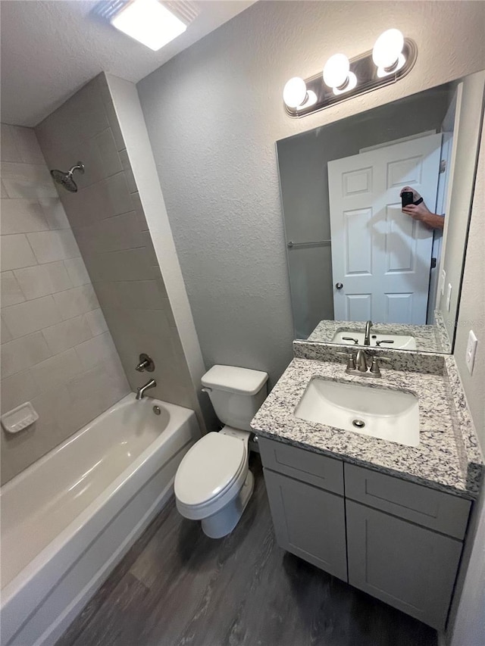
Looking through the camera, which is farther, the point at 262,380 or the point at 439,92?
the point at 262,380

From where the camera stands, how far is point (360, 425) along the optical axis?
3.35 feet

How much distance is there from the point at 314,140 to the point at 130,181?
0.90m

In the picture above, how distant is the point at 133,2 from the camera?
32.4 inches

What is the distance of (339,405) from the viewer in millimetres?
1125

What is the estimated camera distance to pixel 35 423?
1.59 metres

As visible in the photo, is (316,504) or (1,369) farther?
(1,369)

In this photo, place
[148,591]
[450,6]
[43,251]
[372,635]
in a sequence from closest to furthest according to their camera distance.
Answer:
[450,6] → [372,635] → [148,591] → [43,251]

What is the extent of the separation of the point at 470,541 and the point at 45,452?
2.12 metres

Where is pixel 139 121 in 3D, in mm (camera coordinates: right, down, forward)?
(-523, -1027, 1318)

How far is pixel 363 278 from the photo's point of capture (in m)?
1.13

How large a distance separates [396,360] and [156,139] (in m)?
1.59

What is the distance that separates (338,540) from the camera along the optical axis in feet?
3.22

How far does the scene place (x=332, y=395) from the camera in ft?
3.76

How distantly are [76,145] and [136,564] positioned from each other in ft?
7.42

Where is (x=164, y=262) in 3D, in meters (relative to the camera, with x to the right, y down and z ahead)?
(-0.45, -0.35, 1.48)

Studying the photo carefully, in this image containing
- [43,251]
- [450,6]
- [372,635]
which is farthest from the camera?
[43,251]

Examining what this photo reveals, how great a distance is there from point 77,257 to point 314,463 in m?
1.87

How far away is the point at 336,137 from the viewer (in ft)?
3.28

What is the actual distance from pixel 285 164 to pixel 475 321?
2.95 feet

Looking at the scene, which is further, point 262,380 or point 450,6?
point 262,380

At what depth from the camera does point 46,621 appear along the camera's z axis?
3.62 feet

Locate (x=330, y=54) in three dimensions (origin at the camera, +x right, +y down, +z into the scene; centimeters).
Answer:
(30, -93, 89)
